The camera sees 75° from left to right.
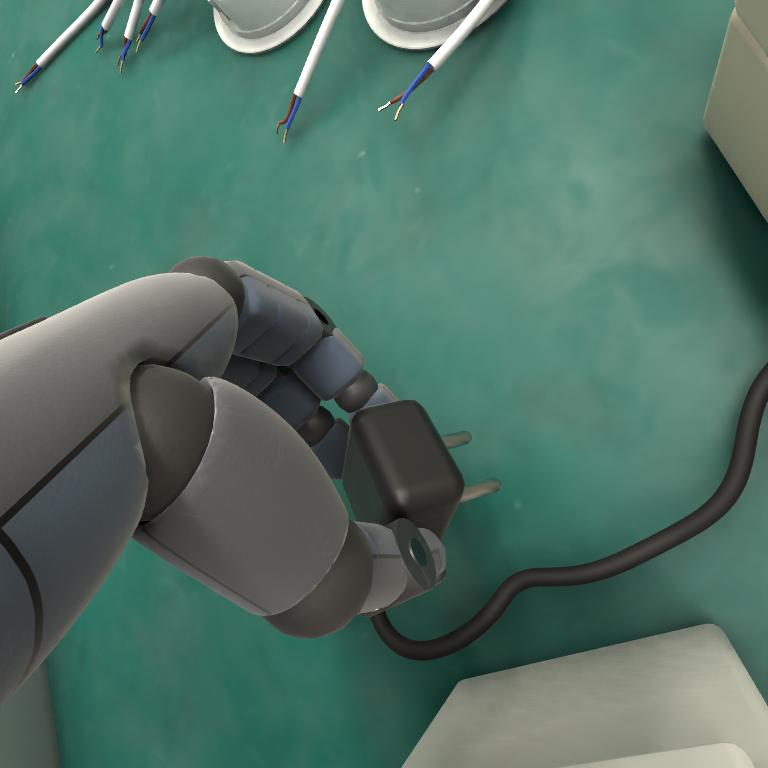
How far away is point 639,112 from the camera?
20.1 cm

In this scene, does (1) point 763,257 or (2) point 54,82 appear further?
(2) point 54,82

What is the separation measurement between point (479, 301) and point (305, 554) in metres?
0.164

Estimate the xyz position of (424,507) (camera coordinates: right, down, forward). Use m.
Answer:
(0.010, 0.031, 0.127)

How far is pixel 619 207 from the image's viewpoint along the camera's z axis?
0.656ft

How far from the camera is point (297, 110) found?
0.905 feet

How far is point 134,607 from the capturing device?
0.284 metres

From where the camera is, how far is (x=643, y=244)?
195 mm

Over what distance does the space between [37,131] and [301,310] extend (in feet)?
1.269

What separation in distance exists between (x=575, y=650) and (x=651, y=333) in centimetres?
12.3

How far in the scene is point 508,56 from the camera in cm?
22.7

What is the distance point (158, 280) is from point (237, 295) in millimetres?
22

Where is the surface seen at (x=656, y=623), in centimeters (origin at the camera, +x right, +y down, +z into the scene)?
(9.8, 8.6, 17.9)

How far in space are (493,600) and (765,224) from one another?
0.164m

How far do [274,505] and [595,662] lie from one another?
152 millimetres

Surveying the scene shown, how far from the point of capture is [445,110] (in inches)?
9.35

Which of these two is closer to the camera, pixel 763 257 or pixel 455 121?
pixel 763 257

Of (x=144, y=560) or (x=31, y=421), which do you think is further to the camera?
(x=144, y=560)

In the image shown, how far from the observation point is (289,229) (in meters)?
0.269

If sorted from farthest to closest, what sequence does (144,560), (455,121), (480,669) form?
1. (144,560)
2. (455,121)
3. (480,669)

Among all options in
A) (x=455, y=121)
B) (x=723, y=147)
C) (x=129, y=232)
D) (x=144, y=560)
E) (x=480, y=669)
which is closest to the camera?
(x=723, y=147)

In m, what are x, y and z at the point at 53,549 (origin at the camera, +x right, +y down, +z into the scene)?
(-0.033, 0.016, 0.049)

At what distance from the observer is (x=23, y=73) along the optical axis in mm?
400
